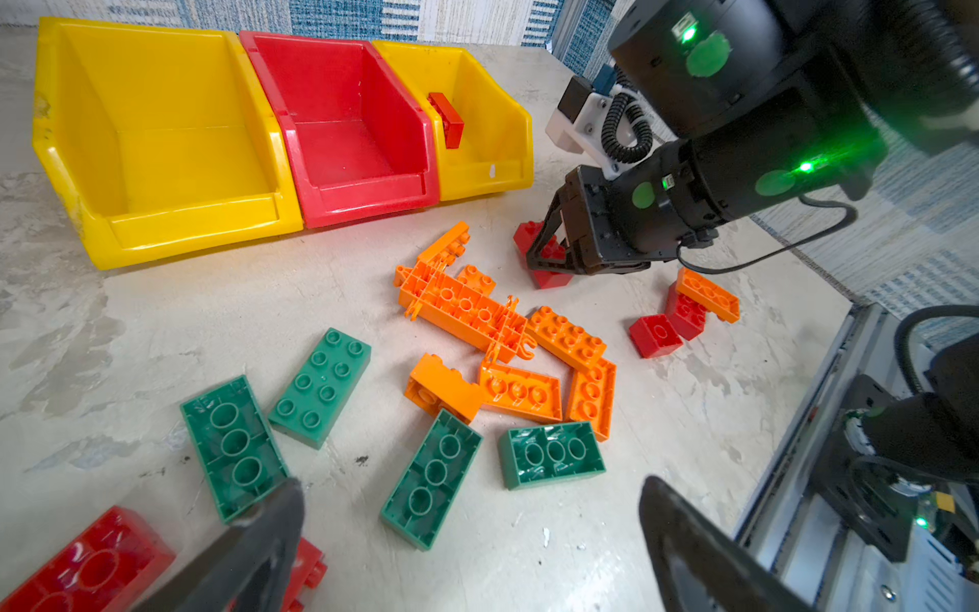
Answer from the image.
If the frame stays fixed, which way must the picture move to put the green lego seen at (246, 470) in the centre, left or right?
A: right B: left
Answer: A
In the camera's view, which direction should the gripper travel to reach the green lego seen at (246, 470), left or right?
A: left B: right
Answer: A
